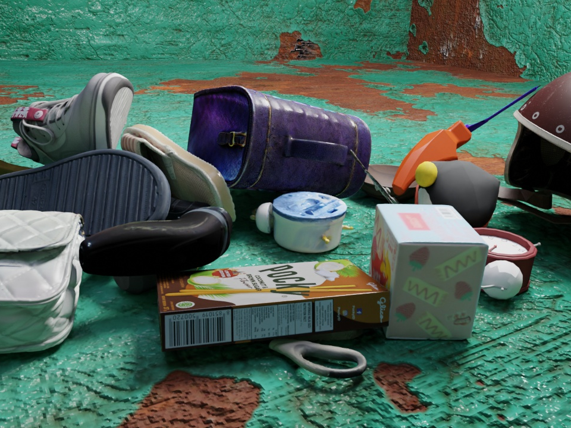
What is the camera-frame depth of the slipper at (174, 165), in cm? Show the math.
Edges: (121, 138), (235, 211)
Real size parallel to the image plane ≈ 17.6 cm
Size in the image = √((235 - 121)² + (211 - 138)²) = 135 px
Focal length ≈ 550 px
Distance from the camera = focal length · real size / size in the image = 550 · 17.6 / 135 = 71.7 cm
